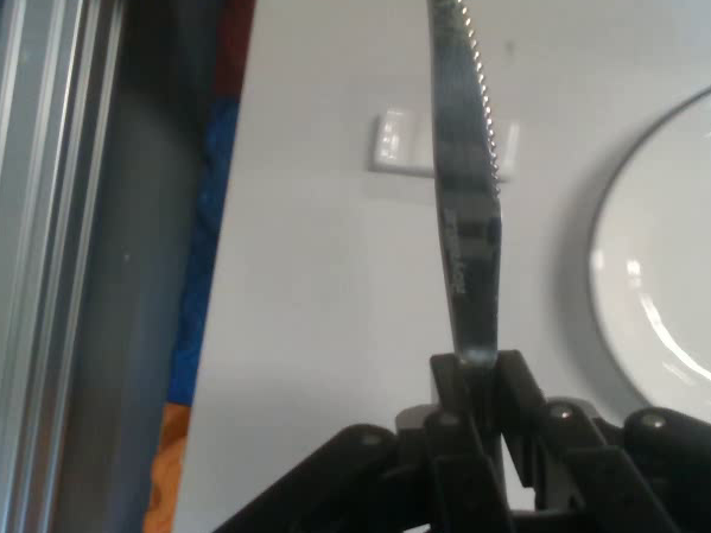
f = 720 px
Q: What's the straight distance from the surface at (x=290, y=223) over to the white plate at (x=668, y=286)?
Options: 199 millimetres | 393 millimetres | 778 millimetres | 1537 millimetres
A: 199 millimetres
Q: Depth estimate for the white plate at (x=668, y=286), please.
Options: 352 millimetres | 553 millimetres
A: 352 millimetres
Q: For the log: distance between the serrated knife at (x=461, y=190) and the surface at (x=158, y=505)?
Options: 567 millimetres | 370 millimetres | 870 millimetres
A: 567 millimetres
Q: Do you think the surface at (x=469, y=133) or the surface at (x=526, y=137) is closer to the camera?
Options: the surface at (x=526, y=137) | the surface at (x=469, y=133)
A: the surface at (x=469, y=133)
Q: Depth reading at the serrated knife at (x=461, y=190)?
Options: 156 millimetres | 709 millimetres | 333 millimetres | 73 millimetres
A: 156 millimetres
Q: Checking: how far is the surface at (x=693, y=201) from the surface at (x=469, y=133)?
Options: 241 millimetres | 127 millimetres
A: 241 millimetres
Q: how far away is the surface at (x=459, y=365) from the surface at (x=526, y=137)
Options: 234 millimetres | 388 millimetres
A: 234 millimetres
